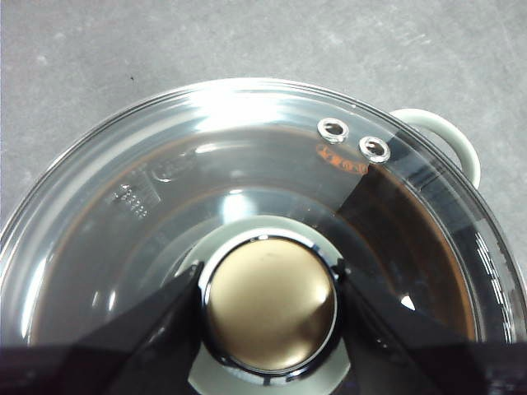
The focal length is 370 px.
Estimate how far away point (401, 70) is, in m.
0.370
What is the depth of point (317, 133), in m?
0.169
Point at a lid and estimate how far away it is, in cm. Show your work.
Position in the image: (206, 156)
Opposite edges: (16, 213), (487, 208)
Apparent size = sqrt((487 - 16)^2 + (213 - 208)^2) = 471 px
True size ≈ 19.8 cm
Distance from the camera = focal length * true size / apparent size = 370 * 19.8 / 471 = 15.6 cm
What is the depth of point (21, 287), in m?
0.140
